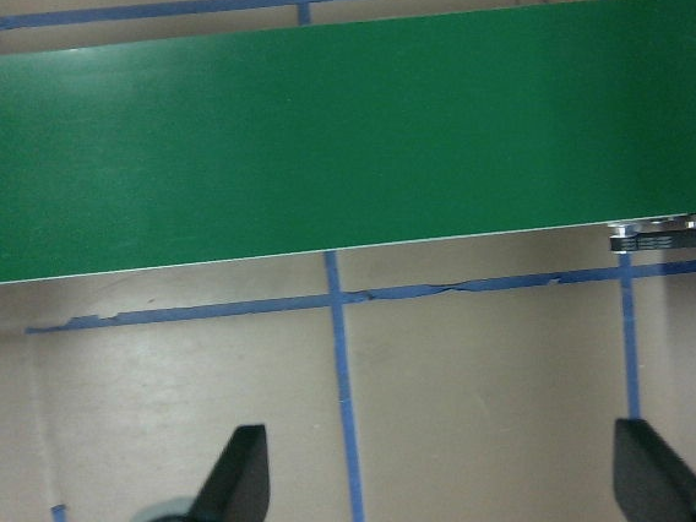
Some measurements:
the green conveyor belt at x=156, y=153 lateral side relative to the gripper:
left
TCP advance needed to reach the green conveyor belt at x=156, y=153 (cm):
21.9
